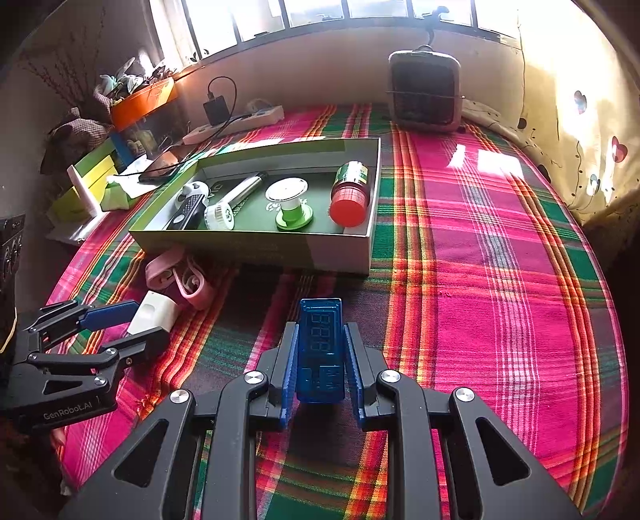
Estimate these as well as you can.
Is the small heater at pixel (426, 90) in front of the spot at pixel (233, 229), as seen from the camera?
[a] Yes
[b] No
[b]
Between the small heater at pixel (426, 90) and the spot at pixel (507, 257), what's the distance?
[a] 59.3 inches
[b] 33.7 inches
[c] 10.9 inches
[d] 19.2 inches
[c]
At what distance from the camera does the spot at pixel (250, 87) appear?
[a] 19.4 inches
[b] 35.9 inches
[a]
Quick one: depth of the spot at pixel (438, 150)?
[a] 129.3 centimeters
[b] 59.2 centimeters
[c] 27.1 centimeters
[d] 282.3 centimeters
[c]
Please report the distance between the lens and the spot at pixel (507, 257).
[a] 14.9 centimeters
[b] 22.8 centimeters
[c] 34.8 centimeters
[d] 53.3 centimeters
[a]
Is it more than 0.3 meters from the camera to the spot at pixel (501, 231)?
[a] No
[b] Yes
[a]
